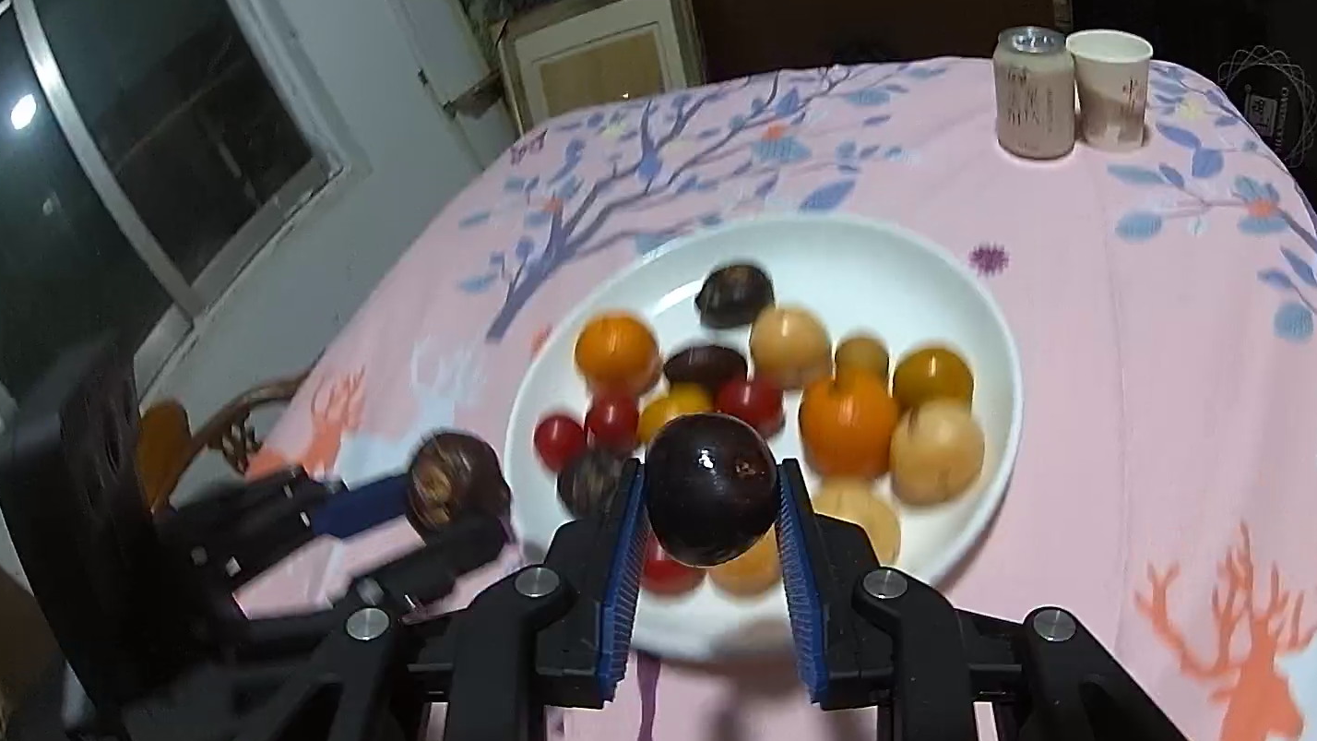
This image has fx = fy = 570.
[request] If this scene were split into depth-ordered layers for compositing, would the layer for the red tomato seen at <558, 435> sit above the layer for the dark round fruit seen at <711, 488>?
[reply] no
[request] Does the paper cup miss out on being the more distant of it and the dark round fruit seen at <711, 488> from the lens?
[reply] no
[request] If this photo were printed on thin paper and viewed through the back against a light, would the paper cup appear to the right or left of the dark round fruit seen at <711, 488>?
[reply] left
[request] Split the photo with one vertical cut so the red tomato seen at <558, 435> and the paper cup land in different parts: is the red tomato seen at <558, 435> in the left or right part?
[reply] left
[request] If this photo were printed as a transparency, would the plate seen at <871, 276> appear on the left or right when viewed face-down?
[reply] left
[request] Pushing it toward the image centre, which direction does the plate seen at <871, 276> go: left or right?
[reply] left
